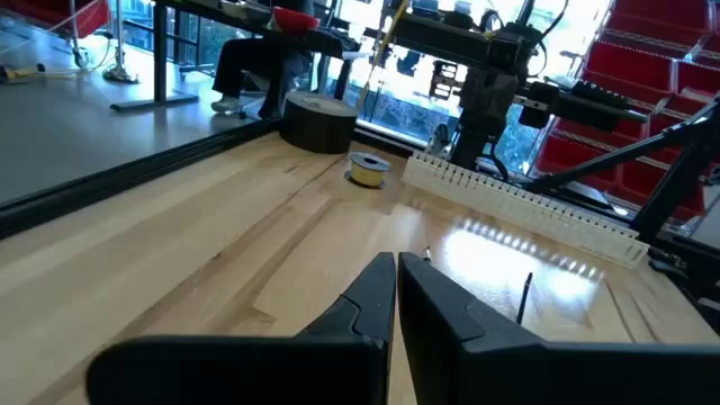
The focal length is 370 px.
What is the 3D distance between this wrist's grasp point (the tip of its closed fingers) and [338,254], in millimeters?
290

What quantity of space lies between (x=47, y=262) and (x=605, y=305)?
2.029 feet

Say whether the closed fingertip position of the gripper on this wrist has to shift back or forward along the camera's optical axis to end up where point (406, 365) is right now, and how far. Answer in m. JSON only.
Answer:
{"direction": "forward", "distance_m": 0.173}

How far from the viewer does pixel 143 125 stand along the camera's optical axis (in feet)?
8.611

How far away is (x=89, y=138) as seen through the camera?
2259mm

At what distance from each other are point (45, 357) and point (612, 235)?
74.2cm

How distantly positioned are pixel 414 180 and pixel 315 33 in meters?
2.183

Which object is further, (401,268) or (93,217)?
(93,217)

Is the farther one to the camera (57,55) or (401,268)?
(57,55)

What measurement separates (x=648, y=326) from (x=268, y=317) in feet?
1.612

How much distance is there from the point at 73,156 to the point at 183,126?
88.2 centimetres

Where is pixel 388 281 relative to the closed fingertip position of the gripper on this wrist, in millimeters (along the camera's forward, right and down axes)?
(-28, -4, -2)

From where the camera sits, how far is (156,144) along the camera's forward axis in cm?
244.2

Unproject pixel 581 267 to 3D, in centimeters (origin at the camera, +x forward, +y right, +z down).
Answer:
(57.8, 34.9, 9.8)

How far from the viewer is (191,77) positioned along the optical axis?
3.771 metres

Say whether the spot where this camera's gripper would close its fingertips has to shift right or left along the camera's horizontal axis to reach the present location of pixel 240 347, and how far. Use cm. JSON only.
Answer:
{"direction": "left", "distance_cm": 2.2}

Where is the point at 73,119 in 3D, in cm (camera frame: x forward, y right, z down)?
(243.3, -195.4, -58.0)

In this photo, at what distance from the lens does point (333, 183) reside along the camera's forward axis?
0.590m

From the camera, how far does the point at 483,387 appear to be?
49 millimetres

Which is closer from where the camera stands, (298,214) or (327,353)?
(327,353)

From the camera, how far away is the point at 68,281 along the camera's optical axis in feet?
0.886

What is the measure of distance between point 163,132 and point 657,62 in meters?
4.286

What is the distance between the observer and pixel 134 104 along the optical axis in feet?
9.412

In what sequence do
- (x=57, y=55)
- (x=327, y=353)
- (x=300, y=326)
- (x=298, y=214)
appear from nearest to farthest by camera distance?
(x=327, y=353) → (x=300, y=326) → (x=298, y=214) → (x=57, y=55)

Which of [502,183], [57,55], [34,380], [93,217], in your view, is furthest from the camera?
[57,55]

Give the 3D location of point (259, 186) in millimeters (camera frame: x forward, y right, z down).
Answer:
(497, -141, -27)

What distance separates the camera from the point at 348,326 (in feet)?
0.203
